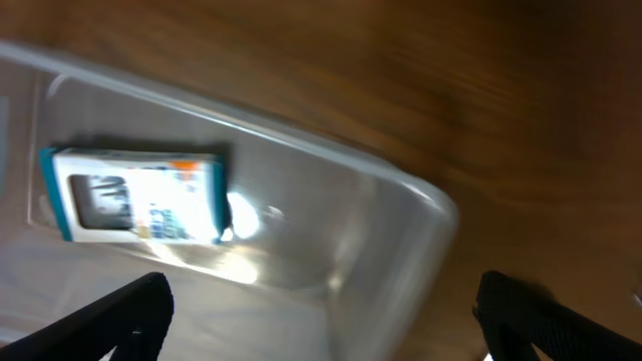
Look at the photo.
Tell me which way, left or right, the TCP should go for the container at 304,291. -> For the container at 304,291, it's left.
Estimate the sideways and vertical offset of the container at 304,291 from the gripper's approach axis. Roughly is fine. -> Shift 1 inch to the left and 6 inches down.
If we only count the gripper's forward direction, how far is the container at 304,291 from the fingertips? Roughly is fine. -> The container at 304,291 is 7 inches ahead.
